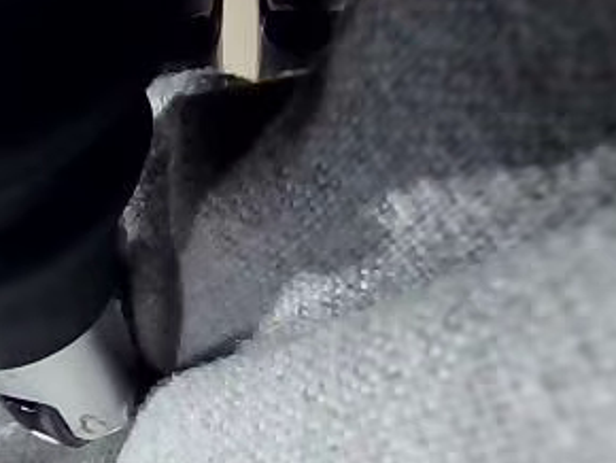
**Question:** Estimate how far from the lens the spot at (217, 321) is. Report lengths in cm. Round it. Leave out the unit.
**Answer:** 8

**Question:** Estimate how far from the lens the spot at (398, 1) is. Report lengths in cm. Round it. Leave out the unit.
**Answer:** 7

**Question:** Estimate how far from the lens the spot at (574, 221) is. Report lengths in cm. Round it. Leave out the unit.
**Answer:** 6

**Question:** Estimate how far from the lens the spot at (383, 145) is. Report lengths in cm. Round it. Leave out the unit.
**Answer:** 6

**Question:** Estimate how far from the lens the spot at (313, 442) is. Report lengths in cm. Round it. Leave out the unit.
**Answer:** 6

